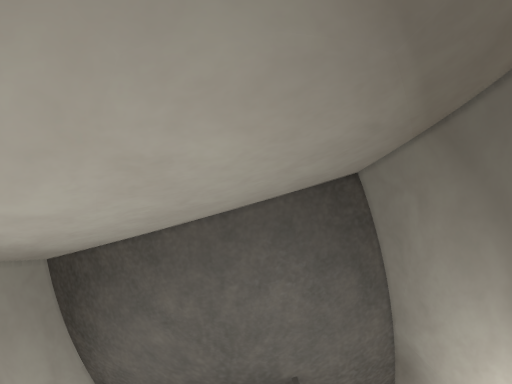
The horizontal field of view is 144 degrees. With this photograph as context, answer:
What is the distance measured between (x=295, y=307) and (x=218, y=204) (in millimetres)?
1069

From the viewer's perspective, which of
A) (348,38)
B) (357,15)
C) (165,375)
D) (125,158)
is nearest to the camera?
(357,15)

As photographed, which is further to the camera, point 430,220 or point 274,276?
point 274,276

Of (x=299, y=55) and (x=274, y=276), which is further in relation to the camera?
(x=274, y=276)

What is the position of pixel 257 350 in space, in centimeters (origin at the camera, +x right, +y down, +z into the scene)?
(1.3, 136.4, 138.9)

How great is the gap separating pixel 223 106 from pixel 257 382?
215.8cm

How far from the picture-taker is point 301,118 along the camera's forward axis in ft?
1.400

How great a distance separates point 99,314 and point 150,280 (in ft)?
2.759

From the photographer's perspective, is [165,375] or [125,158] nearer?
[125,158]

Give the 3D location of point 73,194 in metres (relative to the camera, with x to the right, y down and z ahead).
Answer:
(-0.485, 0.007, 0.390)

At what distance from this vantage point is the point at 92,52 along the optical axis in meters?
0.122

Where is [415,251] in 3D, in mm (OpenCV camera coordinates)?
(1151, 429, 1115)

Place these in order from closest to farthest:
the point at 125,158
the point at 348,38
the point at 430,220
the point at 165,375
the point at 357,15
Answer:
the point at 357,15 → the point at 348,38 → the point at 125,158 → the point at 430,220 → the point at 165,375

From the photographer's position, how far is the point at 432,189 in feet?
2.914

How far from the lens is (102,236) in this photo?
109.6 cm

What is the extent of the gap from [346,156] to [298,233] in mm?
836

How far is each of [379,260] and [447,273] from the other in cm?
76.7

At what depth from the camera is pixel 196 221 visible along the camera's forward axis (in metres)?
1.588

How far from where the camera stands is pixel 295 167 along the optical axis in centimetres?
86.3

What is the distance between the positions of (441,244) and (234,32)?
1.438 m

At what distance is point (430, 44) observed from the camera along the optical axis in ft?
0.665

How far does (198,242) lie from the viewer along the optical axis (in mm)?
1557

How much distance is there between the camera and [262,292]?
4.907 feet
